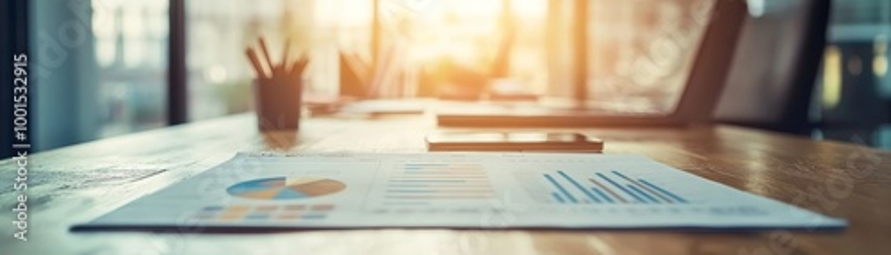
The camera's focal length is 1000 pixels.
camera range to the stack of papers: 386 mm
